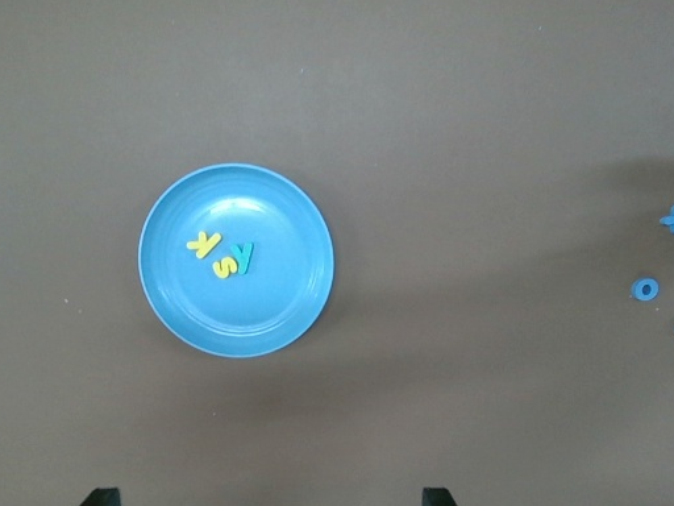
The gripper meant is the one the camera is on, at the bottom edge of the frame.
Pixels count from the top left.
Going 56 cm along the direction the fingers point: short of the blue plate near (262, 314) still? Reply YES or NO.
NO.
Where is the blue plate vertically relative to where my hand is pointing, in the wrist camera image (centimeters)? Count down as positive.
-2
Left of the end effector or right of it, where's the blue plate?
left
